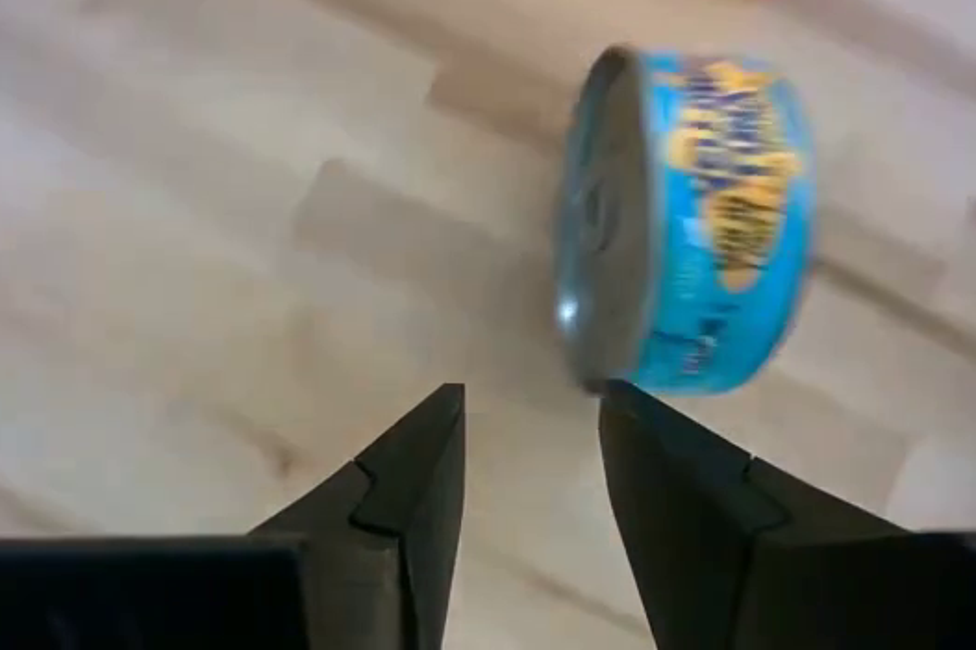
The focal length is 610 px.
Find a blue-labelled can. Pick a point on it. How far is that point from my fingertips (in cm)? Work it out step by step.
Where the fingertips would meet: pixel (545, 413), depth ≈ 10.9 cm
Blue-labelled can: pixel (689, 178), depth ≈ 11.9 cm
Forward = object depth − fingertip depth = 11.9 − 10.9 = 1.0 cm
Right of the fingertips ≈ 2.9 cm
Down from the fingertips ≈ -4.5 cm
Distance = √(forward² + right² + down²) = √(1.0² + 2.9² + (-4.5)²) = 5.4 cm
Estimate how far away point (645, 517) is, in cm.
9.0
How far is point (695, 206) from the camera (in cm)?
11.9
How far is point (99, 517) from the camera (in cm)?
18.5
